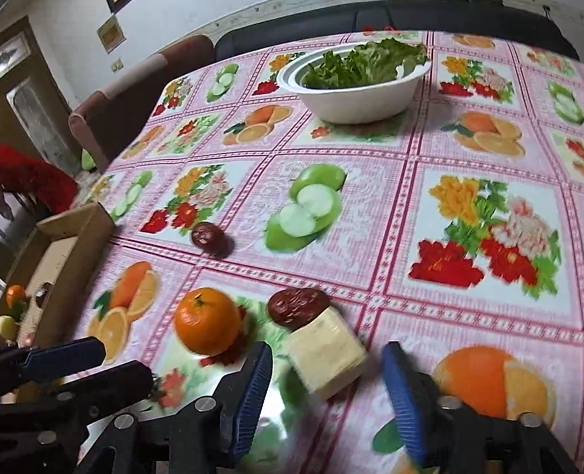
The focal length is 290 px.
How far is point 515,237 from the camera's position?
134mm

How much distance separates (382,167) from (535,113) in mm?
215

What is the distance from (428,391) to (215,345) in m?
0.101

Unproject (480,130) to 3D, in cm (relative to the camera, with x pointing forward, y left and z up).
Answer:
(21.1, -16.7, 10.5)

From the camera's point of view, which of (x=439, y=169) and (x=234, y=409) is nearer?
(x=234, y=409)

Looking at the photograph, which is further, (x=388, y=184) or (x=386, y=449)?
(x=388, y=184)

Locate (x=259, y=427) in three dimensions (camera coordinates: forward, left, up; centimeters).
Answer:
(11.3, 1.8, -8.8)

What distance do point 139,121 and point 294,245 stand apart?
1.475m

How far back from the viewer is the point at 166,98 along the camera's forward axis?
1.596 ft

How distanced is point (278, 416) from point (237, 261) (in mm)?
104

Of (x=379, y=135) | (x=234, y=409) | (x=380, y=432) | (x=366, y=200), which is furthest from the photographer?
(x=379, y=135)

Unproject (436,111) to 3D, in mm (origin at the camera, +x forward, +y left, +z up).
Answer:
(249, -142, 135)

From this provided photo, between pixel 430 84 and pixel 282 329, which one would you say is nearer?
pixel 282 329

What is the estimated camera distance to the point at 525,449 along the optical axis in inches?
1.55

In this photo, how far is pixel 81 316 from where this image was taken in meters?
0.210

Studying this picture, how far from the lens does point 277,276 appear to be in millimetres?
170

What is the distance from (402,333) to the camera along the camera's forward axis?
0.406ft

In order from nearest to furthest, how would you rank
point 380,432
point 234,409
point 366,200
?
point 234,409 < point 380,432 < point 366,200

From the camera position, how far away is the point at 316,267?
166 millimetres

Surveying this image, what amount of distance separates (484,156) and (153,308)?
0.905 ft

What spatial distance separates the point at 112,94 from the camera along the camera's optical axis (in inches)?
41.98

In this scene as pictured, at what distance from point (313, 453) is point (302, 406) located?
23 millimetres

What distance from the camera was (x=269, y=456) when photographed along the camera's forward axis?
0.102 meters
